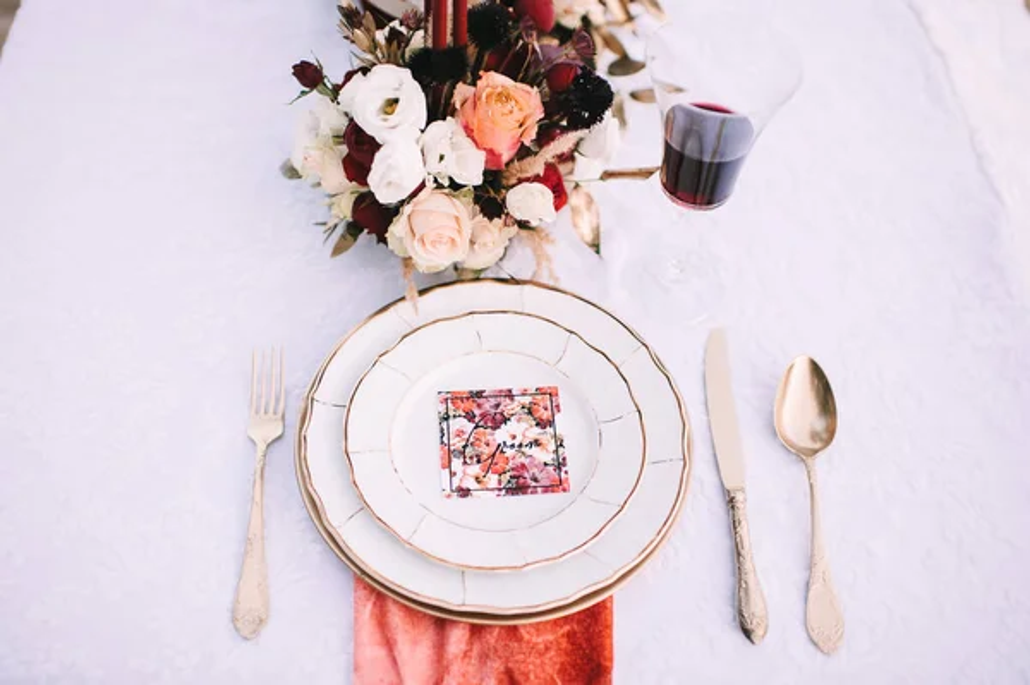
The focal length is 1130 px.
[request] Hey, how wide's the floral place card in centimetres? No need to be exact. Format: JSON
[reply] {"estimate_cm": 8}
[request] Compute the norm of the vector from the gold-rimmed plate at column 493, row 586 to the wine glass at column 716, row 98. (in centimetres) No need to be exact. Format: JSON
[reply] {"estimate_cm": 38}
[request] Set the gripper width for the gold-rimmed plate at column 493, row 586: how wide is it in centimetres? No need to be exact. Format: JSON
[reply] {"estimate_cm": 24}
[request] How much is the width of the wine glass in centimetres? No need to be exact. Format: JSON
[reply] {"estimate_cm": 9}
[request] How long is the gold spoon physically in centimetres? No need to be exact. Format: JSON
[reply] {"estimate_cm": 20}
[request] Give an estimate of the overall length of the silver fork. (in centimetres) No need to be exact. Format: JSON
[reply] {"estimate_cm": 19}
